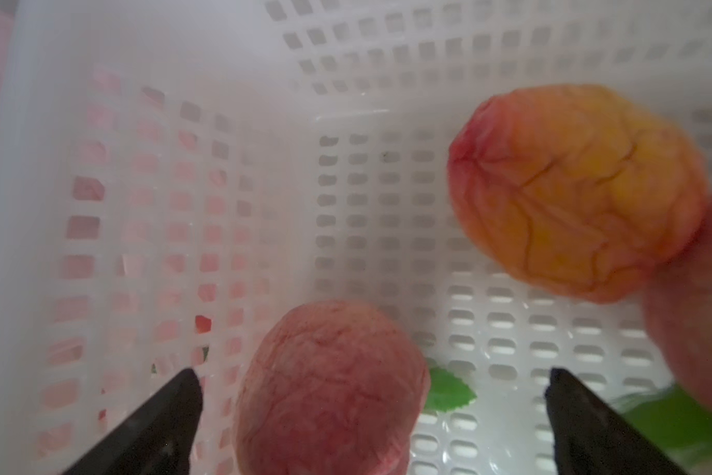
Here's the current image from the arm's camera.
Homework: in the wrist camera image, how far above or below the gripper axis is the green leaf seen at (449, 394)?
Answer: 4.8 centimeters down in the wrist view.
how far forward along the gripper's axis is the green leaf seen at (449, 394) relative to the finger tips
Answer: That'd be 3.1 centimeters.
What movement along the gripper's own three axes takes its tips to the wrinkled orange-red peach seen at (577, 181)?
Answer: 5.3 centimeters right, 4.9 centimeters up and 1.9 centimeters forward from the fingertips.
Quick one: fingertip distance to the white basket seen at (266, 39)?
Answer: Roughly 11.4 centimeters.
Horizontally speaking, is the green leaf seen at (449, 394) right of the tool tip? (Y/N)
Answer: Y
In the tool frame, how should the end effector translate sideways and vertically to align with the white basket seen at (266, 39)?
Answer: To line the gripper up with the white basket seen at (266, 39) in its own frame, it should move 4.0 centimeters left and 7.6 centimeters up.
